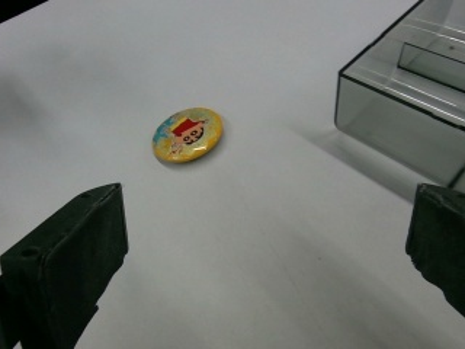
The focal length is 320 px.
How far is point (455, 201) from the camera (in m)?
0.08
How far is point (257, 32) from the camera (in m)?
0.24
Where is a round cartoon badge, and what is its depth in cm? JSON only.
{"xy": [188, 134], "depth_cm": 18.4}
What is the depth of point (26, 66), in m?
0.27
